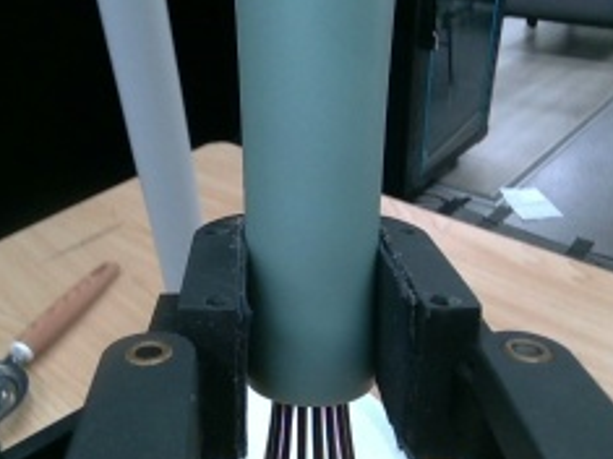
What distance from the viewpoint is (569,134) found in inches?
87.63

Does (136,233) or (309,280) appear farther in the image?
(136,233)

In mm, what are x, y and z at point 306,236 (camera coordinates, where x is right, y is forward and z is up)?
(0, 90, -1)

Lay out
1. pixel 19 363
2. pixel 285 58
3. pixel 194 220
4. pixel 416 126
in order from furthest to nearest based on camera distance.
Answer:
pixel 416 126 > pixel 19 363 > pixel 194 220 > pixel 285 58

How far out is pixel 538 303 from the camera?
43.6cm

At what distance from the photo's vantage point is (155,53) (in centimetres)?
17.7

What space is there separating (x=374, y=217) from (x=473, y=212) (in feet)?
5.820

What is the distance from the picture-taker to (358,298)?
0.095 m

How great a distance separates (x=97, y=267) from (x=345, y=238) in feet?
1.414

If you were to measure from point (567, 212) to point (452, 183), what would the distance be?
36.7 cm

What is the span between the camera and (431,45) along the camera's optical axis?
1.544m

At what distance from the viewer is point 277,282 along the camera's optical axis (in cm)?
9.3

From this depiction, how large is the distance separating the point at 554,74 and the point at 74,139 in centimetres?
236.8

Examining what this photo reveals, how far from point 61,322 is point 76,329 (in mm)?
15

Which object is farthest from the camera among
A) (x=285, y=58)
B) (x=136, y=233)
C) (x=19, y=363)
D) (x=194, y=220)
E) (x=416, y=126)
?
(x=416, y=126)

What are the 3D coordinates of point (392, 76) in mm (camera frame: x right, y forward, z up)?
(229, 1561, 411)

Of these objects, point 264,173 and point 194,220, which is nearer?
point 264,173

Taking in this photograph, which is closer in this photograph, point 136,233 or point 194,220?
point 194,220

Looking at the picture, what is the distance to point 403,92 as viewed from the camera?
156.1 centimetres

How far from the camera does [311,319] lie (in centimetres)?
9.3

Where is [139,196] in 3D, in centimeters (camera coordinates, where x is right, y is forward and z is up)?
(-18.3, 61.0, 3.5)

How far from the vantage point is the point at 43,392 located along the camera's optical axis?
1.235 ft

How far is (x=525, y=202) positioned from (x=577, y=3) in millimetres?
1394
